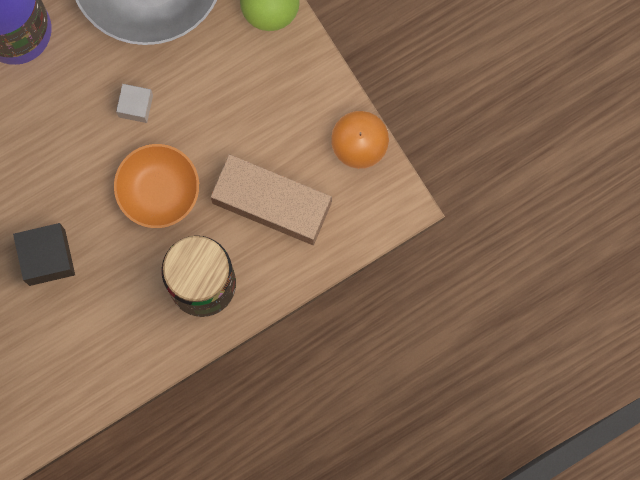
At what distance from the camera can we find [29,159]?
2788 millimetres

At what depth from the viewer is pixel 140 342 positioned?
275.6 cm

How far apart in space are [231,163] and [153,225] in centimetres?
11.8

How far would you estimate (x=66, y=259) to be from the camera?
2.714m

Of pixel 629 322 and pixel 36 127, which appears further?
pixel 629 322

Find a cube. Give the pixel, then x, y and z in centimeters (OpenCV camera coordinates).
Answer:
[44,254], at (-32.0, 1.7, 271.5)

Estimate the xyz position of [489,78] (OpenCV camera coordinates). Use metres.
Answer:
(0.249, -0.237, 3.426)

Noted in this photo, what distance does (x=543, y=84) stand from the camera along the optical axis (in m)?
3.425

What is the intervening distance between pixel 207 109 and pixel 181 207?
125 millimetres

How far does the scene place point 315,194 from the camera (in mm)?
2728

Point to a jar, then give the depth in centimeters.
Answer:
[199,276], 262.3 centimeters

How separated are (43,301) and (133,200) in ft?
0.525

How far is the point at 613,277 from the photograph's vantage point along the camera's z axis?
338.4 cm

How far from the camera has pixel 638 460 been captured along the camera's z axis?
3.346 metres

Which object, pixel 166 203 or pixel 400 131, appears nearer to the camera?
pixel 166 203

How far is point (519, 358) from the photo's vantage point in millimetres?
3367

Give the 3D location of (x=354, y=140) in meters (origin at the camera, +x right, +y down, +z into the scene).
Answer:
(0.040, -0.116, 2.727)

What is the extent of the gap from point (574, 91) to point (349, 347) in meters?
0.501
